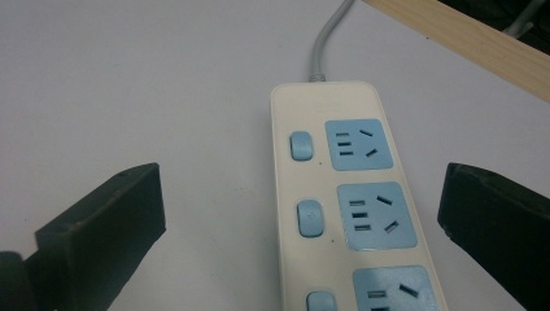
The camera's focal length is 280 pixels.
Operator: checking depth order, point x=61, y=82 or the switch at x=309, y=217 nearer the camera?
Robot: The switch at x=309, y=217
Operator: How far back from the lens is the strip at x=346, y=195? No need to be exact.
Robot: 14 cm
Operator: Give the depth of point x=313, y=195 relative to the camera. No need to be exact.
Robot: 14 cm
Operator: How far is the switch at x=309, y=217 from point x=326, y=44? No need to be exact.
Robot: 17 cm
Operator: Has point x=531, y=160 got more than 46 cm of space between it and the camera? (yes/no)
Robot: No
